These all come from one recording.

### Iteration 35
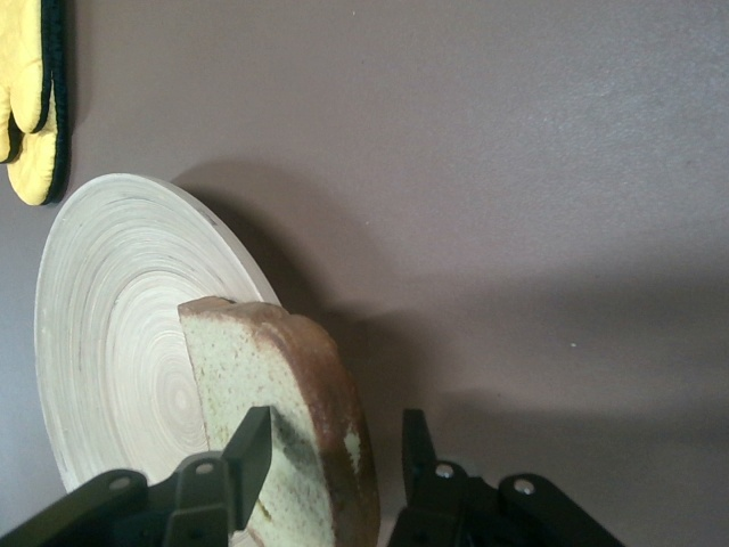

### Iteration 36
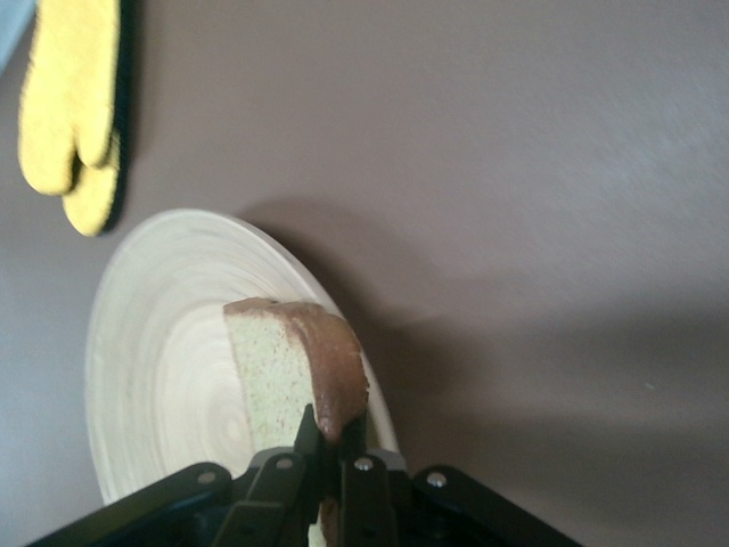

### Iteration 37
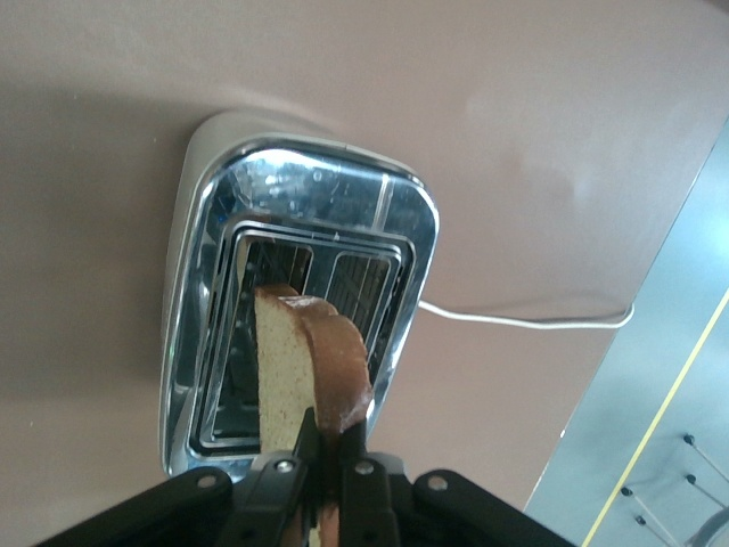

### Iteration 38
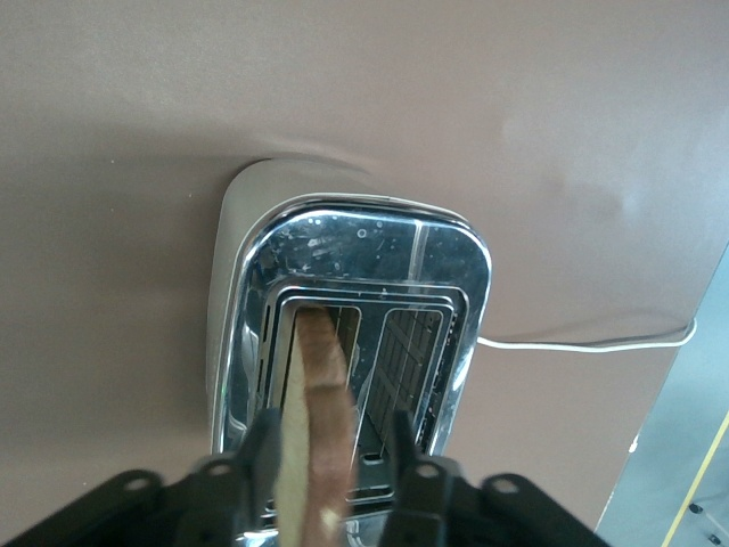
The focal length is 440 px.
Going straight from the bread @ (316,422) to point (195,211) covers 10 inches.
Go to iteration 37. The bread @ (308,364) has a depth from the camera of 6 inches.
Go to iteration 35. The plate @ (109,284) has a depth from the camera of 12 inches.
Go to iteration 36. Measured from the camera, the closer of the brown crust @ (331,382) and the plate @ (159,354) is the brown crust.
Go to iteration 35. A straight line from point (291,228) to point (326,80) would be 3 inches long.
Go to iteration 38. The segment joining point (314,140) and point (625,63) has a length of 14 inches.
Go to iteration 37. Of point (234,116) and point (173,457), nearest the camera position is point (173,457).
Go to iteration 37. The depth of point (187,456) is 11 inches.
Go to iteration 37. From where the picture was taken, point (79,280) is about 15 inches away.
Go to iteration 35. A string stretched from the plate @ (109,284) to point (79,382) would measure 4 inches.
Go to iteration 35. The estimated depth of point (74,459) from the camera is 14 inches.
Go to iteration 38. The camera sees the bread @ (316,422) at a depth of 7 inches.
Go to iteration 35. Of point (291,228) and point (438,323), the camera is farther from point (291,228).
